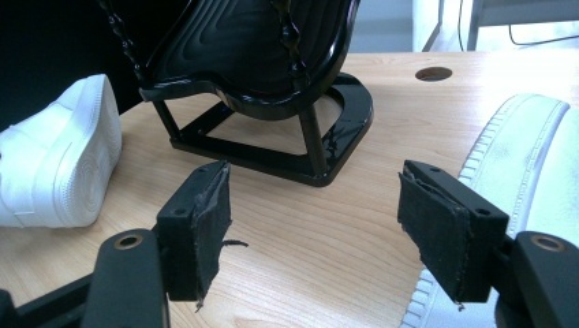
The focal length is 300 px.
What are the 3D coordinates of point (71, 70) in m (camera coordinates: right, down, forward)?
(-0.415, -0.181, 0.563)

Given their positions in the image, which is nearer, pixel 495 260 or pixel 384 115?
pixel 495 260

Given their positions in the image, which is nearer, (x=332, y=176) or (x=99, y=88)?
(x=332, y=176)

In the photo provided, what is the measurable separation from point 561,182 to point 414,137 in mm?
212

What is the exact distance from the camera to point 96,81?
41.3cm

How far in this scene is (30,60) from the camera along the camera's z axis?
0.515m

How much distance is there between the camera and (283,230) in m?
0.274

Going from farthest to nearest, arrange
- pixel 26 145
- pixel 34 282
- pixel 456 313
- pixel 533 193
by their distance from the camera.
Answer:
pixel 26 145 → pixel 34 282 → pixel 533 193 → pixel 456 313

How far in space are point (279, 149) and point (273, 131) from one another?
45 millimetres

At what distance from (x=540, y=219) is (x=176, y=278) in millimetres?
137

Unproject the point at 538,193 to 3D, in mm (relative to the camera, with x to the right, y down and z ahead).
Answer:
(106, 12, 124)

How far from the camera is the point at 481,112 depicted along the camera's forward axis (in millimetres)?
336

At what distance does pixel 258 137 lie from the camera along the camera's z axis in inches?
16.20

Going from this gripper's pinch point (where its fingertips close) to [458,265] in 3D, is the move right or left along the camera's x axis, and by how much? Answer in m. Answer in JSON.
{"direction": "right", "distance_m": 0.033}

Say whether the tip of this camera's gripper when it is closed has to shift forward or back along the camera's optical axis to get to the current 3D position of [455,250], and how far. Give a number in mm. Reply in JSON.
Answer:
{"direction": "back", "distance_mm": 38}

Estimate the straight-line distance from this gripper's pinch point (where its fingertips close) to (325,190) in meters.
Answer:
0.191

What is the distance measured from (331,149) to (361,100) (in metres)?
0.106

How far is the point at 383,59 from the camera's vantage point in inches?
20.10

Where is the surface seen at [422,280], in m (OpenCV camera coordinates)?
(0.057, 0.049, 0.124)

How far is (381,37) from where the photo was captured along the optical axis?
1704mm

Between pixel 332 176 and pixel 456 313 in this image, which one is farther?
pixel 332 176

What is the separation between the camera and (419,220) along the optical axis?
91 millimetres

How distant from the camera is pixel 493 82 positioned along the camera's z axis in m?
0.377

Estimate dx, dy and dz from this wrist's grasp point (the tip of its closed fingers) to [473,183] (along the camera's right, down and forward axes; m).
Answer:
(0.074, 0.000, 0.020)

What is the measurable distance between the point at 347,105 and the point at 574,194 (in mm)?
288

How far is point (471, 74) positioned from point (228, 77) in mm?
333

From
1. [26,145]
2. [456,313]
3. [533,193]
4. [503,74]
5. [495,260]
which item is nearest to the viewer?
[495,260]
